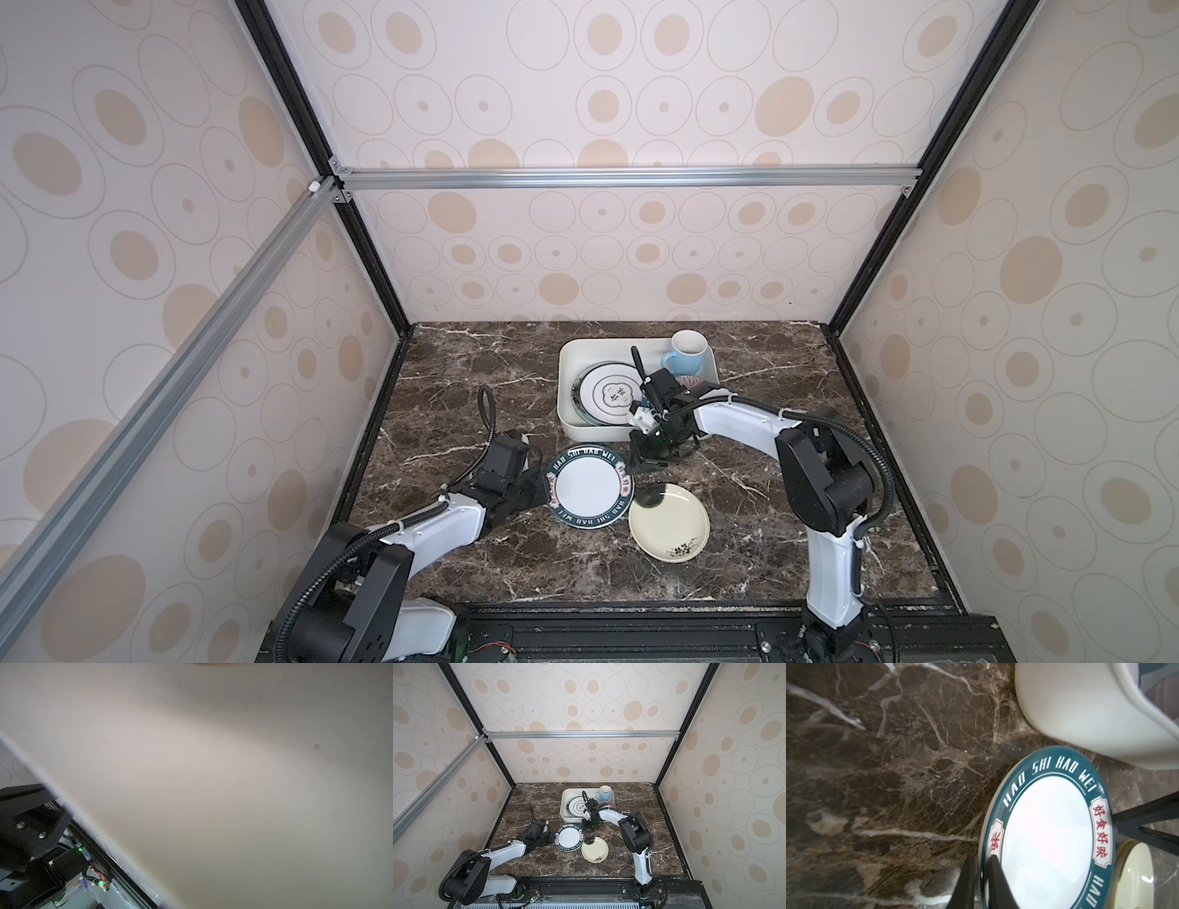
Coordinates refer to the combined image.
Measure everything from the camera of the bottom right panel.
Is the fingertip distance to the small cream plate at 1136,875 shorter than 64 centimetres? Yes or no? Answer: Yes.
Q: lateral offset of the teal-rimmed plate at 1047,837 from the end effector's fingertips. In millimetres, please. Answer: Right: 67 millimetres.
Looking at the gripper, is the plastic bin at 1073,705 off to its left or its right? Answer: Right.
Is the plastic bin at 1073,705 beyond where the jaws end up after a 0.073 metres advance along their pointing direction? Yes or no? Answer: No.
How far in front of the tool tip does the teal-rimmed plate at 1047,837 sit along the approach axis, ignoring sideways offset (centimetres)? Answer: 4 centimetres.
